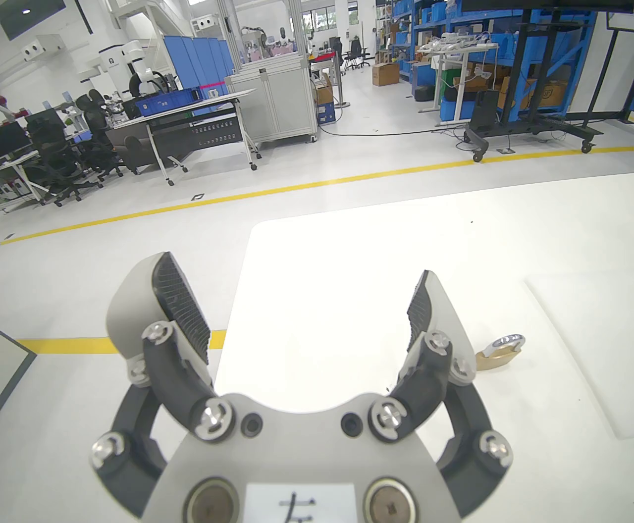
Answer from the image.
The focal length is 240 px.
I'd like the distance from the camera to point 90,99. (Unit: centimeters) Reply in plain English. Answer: From where the picture was taken, point 90,99 is about 361.8 centimeters away.
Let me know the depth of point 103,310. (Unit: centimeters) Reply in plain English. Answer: The camera sees point 103,310 at a depth of 155.5 centimeters.
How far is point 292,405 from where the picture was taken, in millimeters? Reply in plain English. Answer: From where the picture was taken, point 292,405 is about 260 millimeters away.
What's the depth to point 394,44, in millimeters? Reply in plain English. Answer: Point 394,44 is at a depth of 4881 millimeters.
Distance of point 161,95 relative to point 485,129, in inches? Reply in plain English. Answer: The direct distance between point 485,129 and point 161,95 works out to 133.2 inches.
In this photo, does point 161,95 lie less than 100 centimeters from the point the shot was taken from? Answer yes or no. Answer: No.
